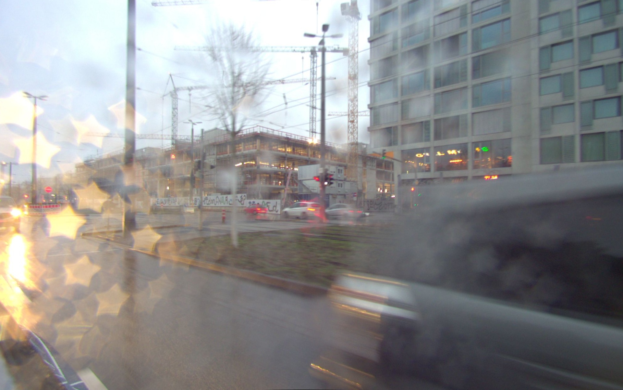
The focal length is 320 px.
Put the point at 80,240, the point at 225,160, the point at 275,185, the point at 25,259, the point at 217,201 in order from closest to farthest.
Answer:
1. the point at 25,259
2. the point at 80,240
3. the point at 217,201
4. the point at 275,185
5. the point at 225,160

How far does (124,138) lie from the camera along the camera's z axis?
1269cm

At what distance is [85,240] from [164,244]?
170 inches

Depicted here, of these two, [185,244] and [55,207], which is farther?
[55,207]

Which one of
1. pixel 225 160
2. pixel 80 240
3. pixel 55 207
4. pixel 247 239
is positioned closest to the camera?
pixel 247 239

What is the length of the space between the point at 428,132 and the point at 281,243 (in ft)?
111

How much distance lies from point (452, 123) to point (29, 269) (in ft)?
130

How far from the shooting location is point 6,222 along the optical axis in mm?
17098

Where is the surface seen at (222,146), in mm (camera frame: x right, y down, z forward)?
(-20523, -11272, 78880)

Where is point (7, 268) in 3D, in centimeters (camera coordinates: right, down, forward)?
(-689, 168, 746)

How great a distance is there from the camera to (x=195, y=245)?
10.5 meters

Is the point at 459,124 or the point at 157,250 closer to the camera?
the point at 157,250

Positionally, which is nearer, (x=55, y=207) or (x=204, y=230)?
(x=204, y=230)

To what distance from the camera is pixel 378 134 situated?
44.3 meters

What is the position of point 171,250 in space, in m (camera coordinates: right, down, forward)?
(-3.89, 1.57, 9.33)

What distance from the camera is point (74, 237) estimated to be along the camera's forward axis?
45.0 ft

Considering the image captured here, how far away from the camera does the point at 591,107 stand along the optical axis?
28108 millimetres

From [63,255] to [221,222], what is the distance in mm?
11470

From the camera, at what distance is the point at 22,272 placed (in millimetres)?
7115

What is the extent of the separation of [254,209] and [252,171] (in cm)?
2714

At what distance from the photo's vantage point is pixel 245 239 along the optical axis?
39.5 feet

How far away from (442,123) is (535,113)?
383 inches

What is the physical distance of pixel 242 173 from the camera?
70.3 metres
